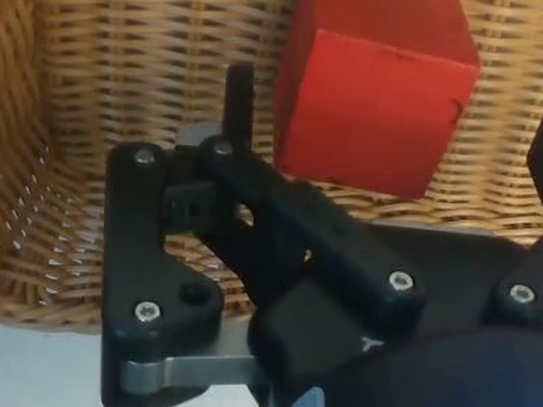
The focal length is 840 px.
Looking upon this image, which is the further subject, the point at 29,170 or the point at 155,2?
the point at 29,170

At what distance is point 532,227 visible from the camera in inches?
13.34

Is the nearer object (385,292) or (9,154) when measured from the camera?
(385,292)

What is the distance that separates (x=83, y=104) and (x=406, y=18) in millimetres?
127

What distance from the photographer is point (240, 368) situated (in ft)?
0.477

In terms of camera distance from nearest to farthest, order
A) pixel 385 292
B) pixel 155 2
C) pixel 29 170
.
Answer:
pixel 385 292
pixel 155 2
pixel 29 170

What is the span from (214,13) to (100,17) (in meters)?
0.037

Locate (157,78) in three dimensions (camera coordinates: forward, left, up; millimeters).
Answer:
(294, 39, 43)

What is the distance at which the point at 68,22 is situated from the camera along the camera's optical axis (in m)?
0.280

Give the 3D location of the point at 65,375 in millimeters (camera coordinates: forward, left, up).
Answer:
(416, 101, -85)

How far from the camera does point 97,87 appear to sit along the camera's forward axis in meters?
0.296

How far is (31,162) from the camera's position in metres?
0.301

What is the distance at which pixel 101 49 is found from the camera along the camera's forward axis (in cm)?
28.7

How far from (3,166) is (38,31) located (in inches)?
1.82

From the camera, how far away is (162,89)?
0.975 ft

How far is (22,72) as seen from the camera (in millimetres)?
282

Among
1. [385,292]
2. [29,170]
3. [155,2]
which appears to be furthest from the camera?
[29,170]

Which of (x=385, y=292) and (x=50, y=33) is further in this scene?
(x=50, y=33)

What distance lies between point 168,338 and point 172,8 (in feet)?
0.530

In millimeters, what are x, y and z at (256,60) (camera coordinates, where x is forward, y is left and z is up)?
(289, 5, 49)

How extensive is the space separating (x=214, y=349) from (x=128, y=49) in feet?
0.544

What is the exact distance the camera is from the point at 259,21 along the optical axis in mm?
280

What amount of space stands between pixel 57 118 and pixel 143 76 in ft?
0.119
